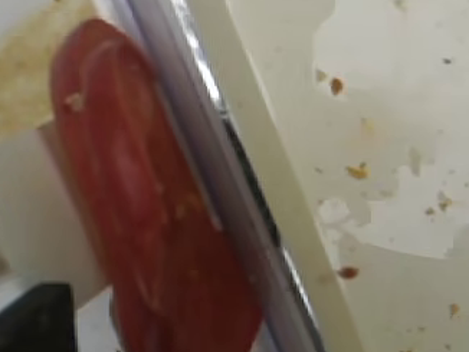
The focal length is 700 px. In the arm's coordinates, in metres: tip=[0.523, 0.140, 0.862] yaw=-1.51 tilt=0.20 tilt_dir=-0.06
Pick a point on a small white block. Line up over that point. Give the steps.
Small white block: at (33, 214)
Going straight down, the gripper lands at: (269, 225)
Error right in the image ≈ -0.050 m
Error up in the image ≈ 0.014 m
Image right, in the arm's axes = (cos(yaw), sin(yaw)) = (cos(-1.51), sin(-1.51)) = (0.061, -0.998)
Image up, in the arm's axes = (-sin(yaw), cos(yaw)) = (0.998, 0.061)
Move = error right × image right + error up × image up = -0.050 × (0.061, -0.998) + 0.014 × (0.998, 0.061) = (0.011, 0.051) m
Target = tip + move = (0.523, 0.140) + (0.011, 0.051) = (0.534, 0.191) m
Length of the move = √(0.011² + 0.051²) = 0.052 m
Lined up already (within 0.02 m)? 0.052 ≥ 0.02, so no
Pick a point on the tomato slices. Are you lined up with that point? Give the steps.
Tomato slices: at (156, 233)
Going straight down, the gripper lands at: (269, 225)
Error right in the image ≈ -0.025 m
Error up in the image ≈ 0.010 m
Image right, in the arm's axes = (cos(yaw), sin(yaw)) = (cos(-1.51), sin(-1.51)) = (0.061, -0.998)
Image up, in the arm's axes = (-sin(yaw), cos(yaw)) = (0.998, 0.061)
Move = error right × image right + error up × image up = -0.025 × (0.061, -0.998) + 0.010 × (0.998, 0.061) = (0.008, 0.026) m
Target = tip + move = (0.523, 0.140) + (0.008, 0.026) = (0.531, 0.166) m
Length of the move = √(0.008² + 0.026²) = 0.027 m
Lined up (within 0.02 m)? 0.027 ≥ 0.02, so no
